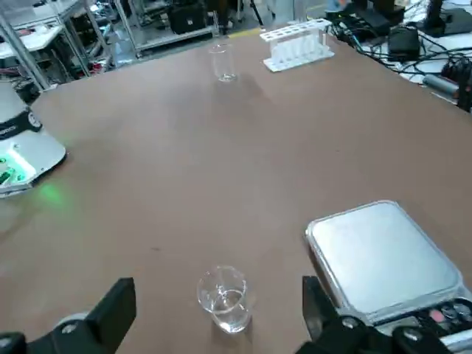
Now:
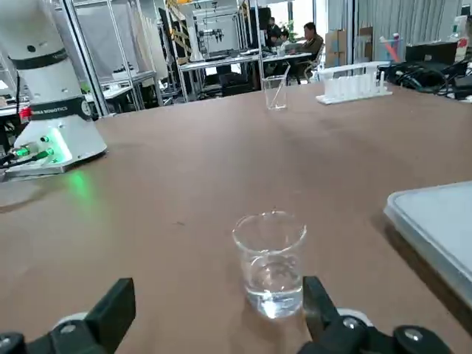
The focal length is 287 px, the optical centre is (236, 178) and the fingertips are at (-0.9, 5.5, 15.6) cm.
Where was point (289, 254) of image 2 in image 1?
[238, 291]
